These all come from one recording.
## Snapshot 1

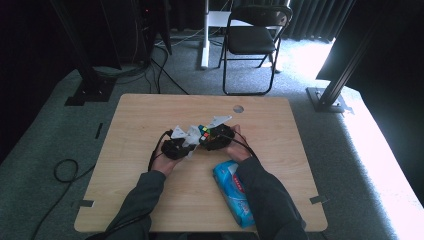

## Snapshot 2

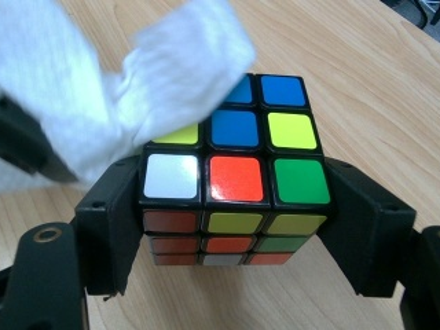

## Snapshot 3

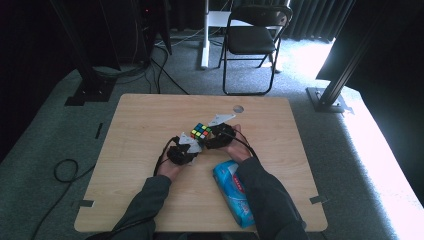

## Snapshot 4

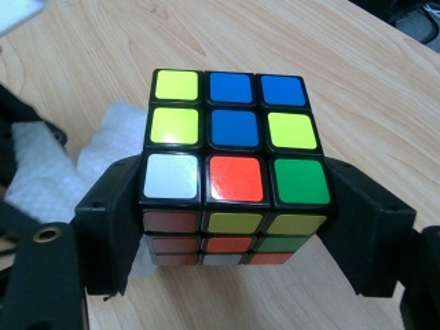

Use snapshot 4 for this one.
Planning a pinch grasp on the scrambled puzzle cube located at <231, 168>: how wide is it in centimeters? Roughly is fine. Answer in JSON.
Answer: {"value_cm": 5}
